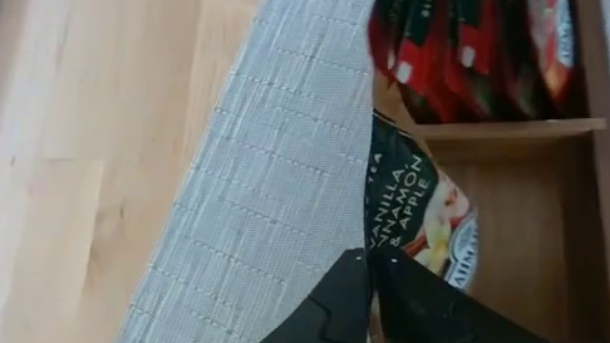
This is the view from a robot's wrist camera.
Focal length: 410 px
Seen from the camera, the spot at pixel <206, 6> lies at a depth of 25 cm.
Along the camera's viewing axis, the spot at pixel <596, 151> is 12 cm out.
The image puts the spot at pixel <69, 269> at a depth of 22 cm.
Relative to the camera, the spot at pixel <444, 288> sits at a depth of 7 cm.
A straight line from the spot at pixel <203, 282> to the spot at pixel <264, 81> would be 11 cm long.
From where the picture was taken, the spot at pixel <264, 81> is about 22 cm away.
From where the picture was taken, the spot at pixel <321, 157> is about 20 cm away.
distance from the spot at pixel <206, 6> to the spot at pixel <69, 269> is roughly 17 cm
